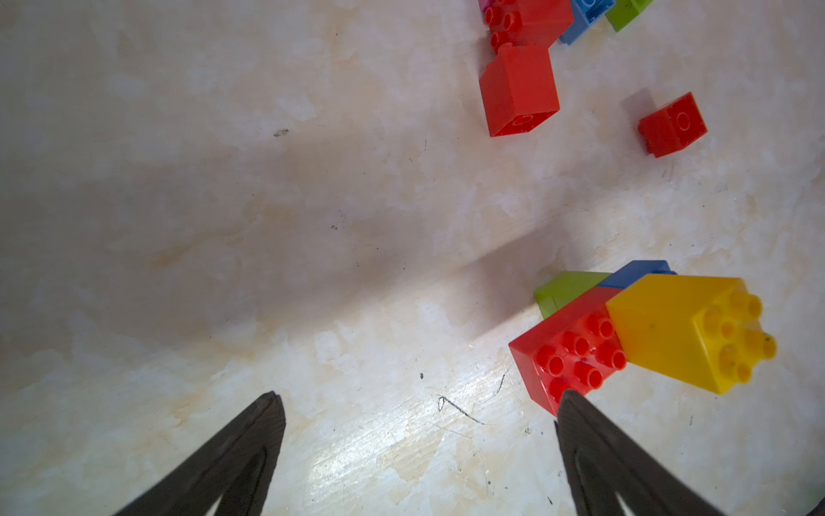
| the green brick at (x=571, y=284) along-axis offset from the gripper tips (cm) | 9.3 |
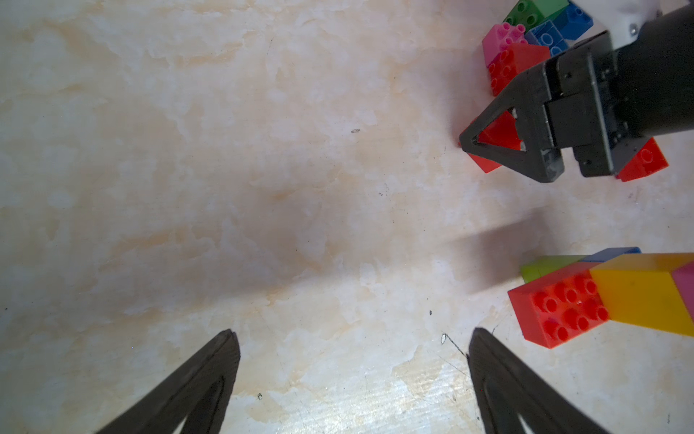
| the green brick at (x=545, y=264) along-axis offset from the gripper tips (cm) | 9.8 |
